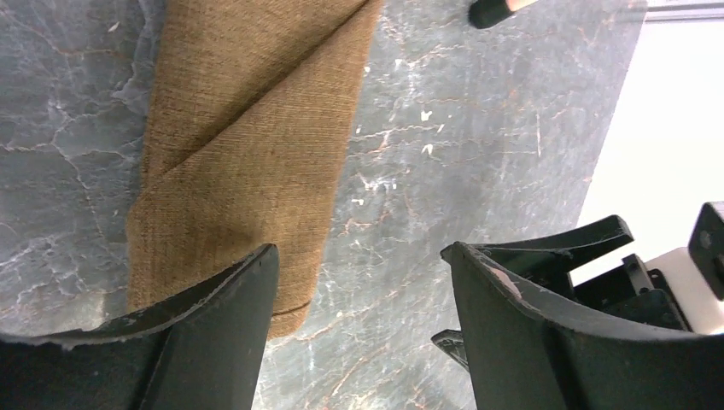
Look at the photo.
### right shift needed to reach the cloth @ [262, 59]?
no

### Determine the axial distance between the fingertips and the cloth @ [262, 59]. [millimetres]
approximately 52 millimetres

